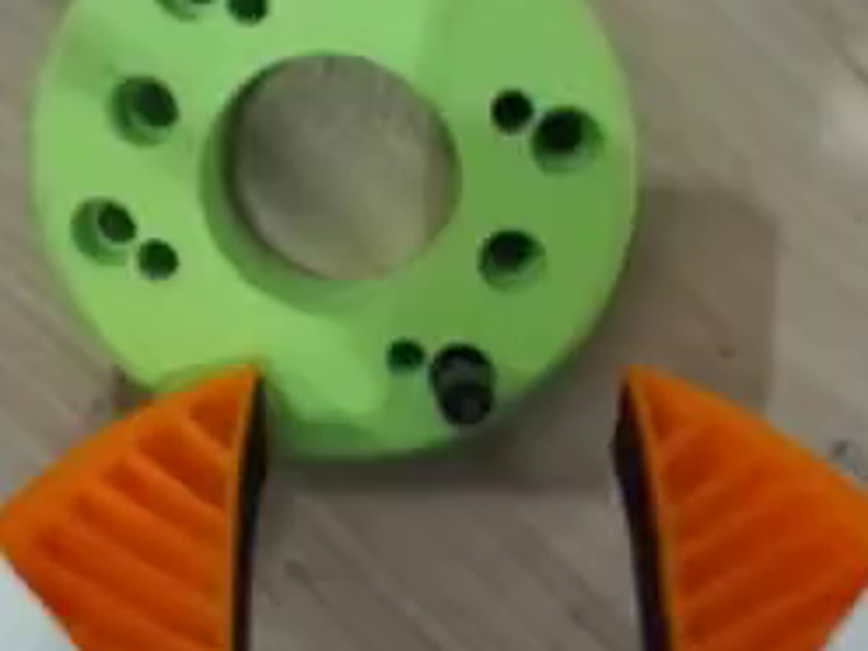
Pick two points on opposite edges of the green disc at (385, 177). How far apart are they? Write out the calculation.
True span ≈ 8.7 cm
Endpoints: (61, 23), (614, 286)
Span in pixels = √((614 − 61)² + (286 − 23)²) = 612 px
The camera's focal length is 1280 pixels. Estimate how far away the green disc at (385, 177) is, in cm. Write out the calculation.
Distance = focal length × true span / span in pixels = 1280 × 8.7 / 612 = 18.2 cm
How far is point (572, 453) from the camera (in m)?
0.219
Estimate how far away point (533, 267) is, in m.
0.192
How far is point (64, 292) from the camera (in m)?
0.213
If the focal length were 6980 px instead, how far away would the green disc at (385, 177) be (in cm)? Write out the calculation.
Distance = focal length × true span / span in pixels = 6980 × 8.7 / 612 = 99.2 cm
